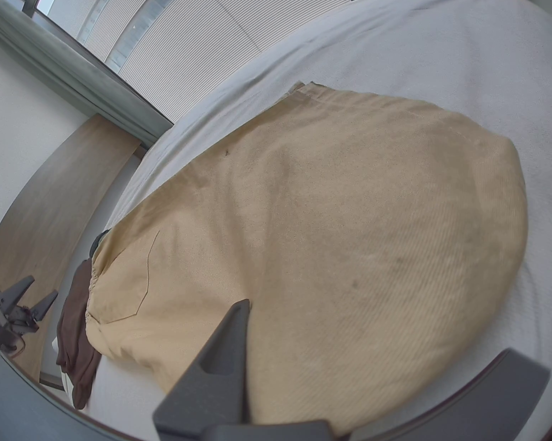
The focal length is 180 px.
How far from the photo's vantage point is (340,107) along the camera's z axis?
175 mm

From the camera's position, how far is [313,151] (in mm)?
159

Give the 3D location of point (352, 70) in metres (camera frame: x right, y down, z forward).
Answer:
(0.096, -0.172, 0.170)

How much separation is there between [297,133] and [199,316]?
7.96 inches

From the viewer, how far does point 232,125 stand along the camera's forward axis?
0.28 meters

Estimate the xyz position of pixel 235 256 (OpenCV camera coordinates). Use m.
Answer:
(-0.033, 0.030, 0.151)

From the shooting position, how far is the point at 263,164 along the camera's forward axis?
189mm

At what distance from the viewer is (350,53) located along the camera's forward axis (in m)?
0.19

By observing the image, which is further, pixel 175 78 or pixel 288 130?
pixel 175 78

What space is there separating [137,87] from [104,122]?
1.070ft

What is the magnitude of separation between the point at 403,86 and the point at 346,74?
83mm

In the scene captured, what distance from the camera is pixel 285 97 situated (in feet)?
0.74

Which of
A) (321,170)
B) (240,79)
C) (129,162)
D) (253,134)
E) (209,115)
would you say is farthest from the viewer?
(129,162)

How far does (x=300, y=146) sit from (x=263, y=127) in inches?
3.67

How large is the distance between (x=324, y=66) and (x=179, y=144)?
393 mm

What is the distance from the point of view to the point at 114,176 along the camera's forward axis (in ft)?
2.66

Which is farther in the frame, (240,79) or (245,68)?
(245,68)

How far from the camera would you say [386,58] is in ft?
0.48

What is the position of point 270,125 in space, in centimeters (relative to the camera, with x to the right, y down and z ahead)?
(-0.5, -12.5, 22.7)

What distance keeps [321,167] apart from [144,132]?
1.32 meters

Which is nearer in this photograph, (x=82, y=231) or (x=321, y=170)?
(x=321, y=170)

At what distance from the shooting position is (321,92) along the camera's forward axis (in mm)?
200

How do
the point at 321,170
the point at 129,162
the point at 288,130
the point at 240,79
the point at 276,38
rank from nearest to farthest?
the point at 321,170 < the point at 288,130 < the point at 240,79 < the point at 276,38 < the point at 129,162
